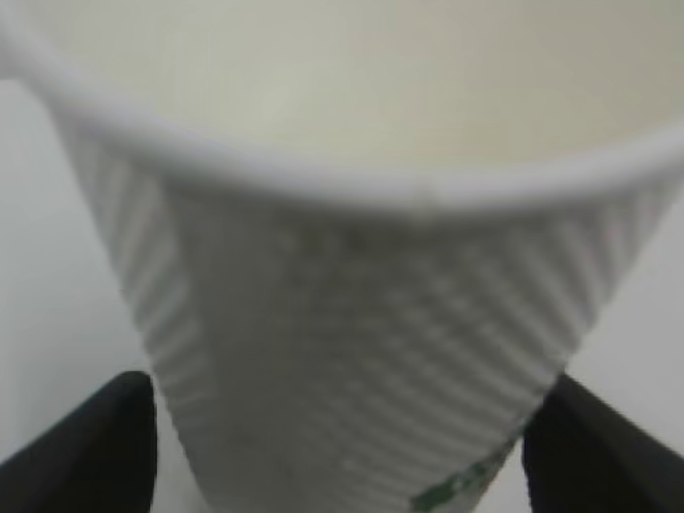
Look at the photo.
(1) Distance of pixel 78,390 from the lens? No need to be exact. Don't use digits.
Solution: sixteen centimetres
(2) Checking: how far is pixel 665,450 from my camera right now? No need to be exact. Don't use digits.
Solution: nine centimetres
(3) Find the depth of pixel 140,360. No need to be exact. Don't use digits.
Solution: seventeen centimetres
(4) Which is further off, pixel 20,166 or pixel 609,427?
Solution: pixel 20,166
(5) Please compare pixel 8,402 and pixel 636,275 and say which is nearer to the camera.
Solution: pixel 8,402
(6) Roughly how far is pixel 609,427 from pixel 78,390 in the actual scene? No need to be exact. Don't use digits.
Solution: twelve centimetres
